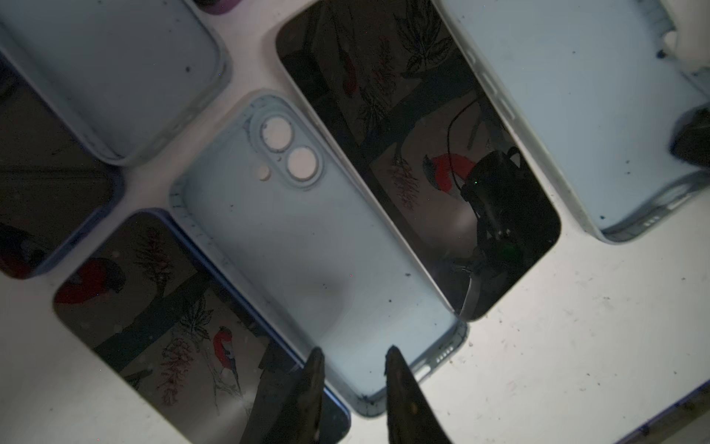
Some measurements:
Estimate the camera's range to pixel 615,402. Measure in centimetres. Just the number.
14.2
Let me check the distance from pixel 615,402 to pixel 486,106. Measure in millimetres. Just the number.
172
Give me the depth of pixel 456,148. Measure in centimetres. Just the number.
12.2
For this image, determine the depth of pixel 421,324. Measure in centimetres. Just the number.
13.2
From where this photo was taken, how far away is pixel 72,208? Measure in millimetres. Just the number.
115
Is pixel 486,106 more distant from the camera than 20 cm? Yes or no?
no
